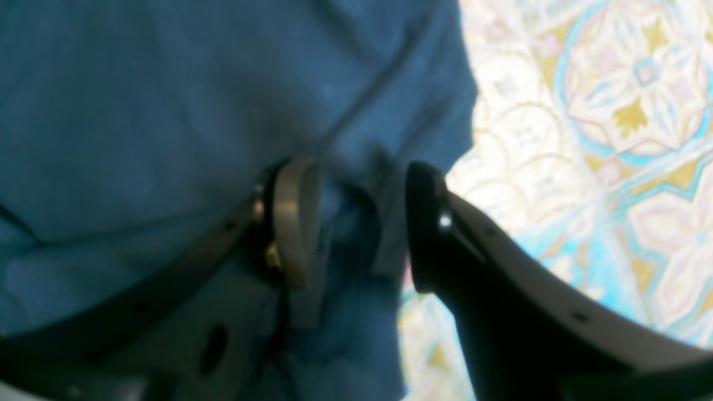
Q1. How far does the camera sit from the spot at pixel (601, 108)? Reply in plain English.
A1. It's about 15.5 cm away.

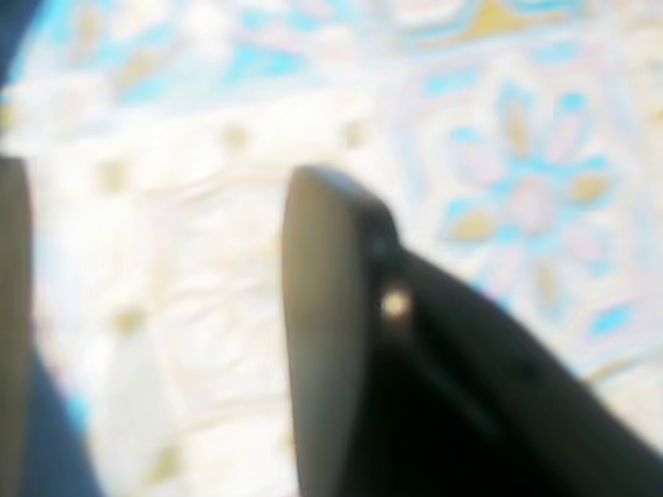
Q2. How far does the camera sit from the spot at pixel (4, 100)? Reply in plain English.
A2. It's about 18.5 cm away.

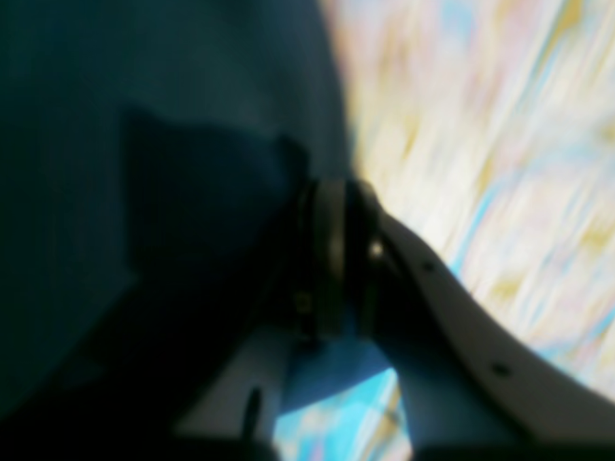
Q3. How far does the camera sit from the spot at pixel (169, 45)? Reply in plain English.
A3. It's about 10.2 cm away.

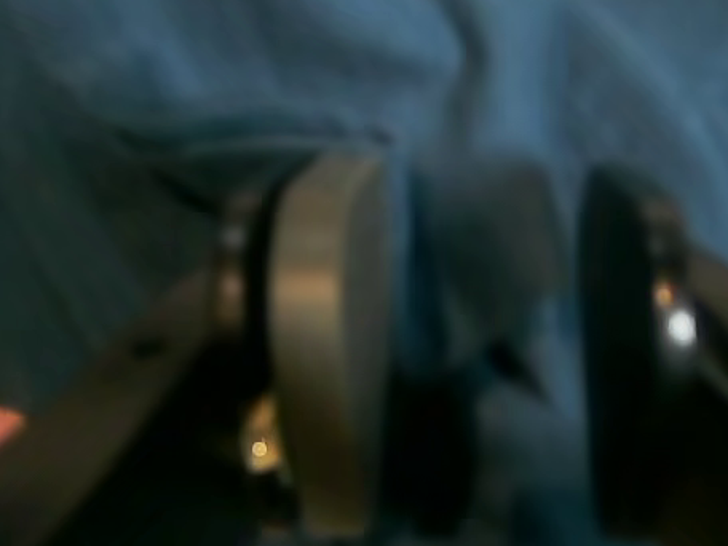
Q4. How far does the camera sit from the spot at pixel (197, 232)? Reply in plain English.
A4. It's about 15.7 cm away.

